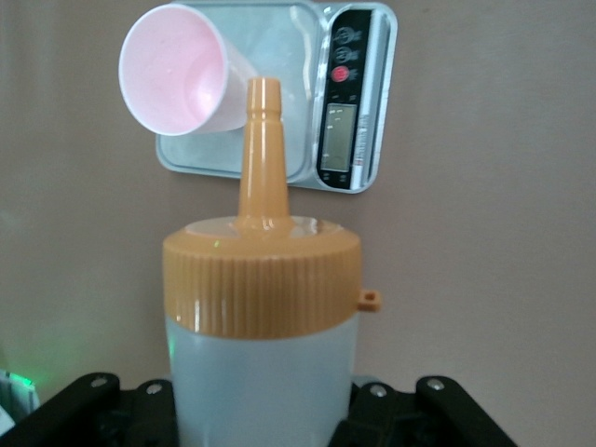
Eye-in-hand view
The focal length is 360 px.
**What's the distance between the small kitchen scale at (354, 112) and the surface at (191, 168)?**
approximately 15.3 cm

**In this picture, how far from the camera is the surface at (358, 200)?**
approximately 32.6 cm

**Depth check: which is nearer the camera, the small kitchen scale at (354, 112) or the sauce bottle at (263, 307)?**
the sauce bottle

